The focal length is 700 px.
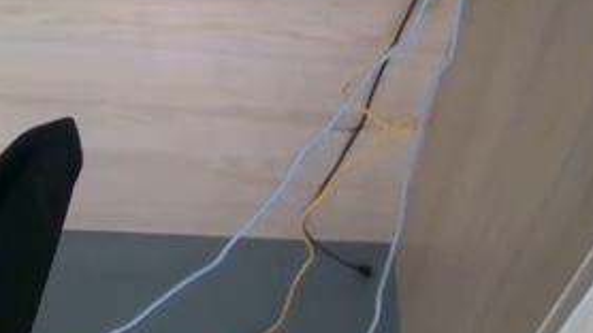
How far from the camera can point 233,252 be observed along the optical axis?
1.286 m

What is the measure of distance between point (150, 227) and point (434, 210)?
0.545 metres

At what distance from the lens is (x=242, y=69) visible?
1.029 m

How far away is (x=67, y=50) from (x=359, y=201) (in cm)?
52.6

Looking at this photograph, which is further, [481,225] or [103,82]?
[103,82]

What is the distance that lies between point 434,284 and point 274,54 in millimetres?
389

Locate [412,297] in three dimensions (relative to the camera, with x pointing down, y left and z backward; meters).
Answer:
(0.205, -0.182, -1.114)

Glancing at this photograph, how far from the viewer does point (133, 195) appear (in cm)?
124.0

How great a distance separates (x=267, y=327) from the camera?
120.0cm

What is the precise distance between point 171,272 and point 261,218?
18.2 centimetres

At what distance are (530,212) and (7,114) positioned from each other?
31.80 inches

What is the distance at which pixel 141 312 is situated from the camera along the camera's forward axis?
3.981 feet

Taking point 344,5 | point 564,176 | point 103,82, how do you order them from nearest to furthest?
point 564,176, point 344,5, point 103,82

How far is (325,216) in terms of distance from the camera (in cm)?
125.7

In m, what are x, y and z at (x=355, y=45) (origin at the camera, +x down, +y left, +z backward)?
(-0.164, -0.083, -0.990)

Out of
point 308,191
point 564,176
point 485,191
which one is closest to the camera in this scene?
point 564,176

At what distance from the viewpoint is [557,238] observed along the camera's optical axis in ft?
1.941

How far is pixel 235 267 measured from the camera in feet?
4.159

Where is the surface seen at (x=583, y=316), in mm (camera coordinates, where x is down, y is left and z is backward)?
(115, -220, -546)

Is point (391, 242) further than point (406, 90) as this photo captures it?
Yes

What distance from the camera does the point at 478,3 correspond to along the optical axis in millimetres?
838

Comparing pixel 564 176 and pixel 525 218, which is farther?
pixel 525 218

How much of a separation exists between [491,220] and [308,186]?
1.554 ft
